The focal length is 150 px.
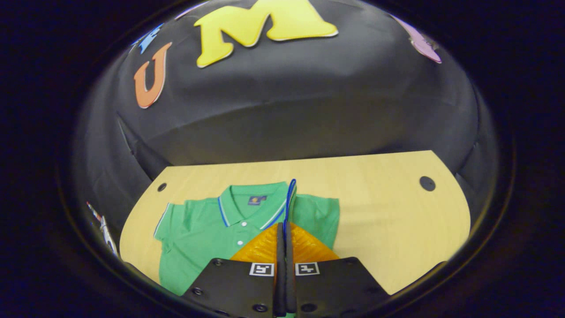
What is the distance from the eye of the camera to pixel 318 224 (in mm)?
221

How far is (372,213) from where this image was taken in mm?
210

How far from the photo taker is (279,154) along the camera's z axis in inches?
15.73

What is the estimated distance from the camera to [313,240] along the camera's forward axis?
0.325 feet

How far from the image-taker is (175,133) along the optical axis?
38.3cm

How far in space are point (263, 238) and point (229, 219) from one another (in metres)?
0.190

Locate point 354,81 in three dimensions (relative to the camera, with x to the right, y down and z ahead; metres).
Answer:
(0.152, -0.195, 0.226)

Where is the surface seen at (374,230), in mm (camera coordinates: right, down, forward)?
(159, 132, 181)

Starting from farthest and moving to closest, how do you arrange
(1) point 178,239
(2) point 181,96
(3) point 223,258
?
(2) point 181,96, (1) point 178,239, (3) point 223,258

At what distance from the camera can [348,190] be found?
0.274 meters

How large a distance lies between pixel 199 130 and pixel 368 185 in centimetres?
48.3

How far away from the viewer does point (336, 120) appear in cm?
30.2

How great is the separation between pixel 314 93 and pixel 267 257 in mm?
316

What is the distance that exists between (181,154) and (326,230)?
561mm

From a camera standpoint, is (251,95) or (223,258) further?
(251,95)

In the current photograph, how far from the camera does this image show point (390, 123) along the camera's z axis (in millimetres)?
276

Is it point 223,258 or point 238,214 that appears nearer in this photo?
point 223,258
